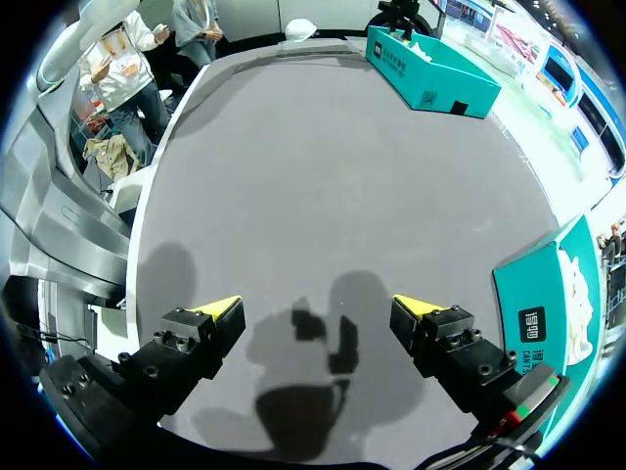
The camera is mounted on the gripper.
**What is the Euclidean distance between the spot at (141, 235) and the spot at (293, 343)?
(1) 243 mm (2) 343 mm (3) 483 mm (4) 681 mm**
2

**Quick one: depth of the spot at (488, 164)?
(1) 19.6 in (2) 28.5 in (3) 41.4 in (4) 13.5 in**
4

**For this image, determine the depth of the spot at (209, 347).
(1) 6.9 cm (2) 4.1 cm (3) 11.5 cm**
1

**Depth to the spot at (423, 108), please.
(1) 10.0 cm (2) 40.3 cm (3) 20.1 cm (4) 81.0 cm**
2

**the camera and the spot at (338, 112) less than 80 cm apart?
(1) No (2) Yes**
2

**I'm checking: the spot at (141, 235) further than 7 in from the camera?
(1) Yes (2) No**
1

